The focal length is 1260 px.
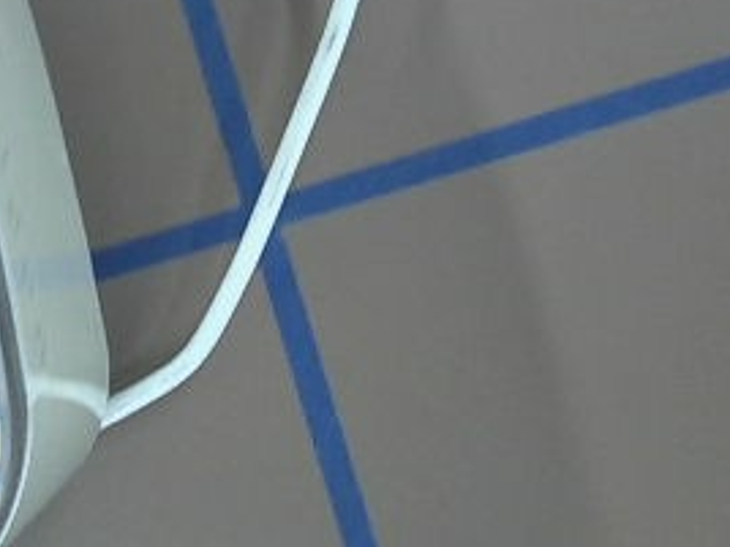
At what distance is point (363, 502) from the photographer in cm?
40.0

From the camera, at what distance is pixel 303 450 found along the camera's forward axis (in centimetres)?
39.8

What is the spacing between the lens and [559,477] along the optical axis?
1.332 feet

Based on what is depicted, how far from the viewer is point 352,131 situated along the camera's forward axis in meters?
0.40

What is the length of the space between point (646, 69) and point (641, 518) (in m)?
0.14

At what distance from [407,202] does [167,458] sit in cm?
11.0

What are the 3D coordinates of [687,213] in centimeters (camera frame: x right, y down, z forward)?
(9.9, -1.9, 41.1)

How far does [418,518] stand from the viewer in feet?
1.32

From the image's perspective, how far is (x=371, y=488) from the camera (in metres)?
0.40

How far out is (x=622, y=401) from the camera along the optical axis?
40.8 centimetres

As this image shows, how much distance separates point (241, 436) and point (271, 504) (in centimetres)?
2.3

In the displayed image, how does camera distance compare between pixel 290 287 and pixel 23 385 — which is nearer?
pixel 23 385

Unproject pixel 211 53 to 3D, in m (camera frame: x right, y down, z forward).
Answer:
(-0.049, -0.070, 0.397)

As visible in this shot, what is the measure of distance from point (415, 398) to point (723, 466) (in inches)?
3.81

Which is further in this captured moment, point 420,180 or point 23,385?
point 420,180

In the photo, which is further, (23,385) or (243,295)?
(243,295)

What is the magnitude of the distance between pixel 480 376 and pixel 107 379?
0.12 metres

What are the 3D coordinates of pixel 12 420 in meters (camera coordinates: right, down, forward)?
(-0.061, 0.026, 0.215)

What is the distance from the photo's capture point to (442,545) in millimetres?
402

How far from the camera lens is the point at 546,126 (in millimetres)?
407

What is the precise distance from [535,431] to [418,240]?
0.07 m
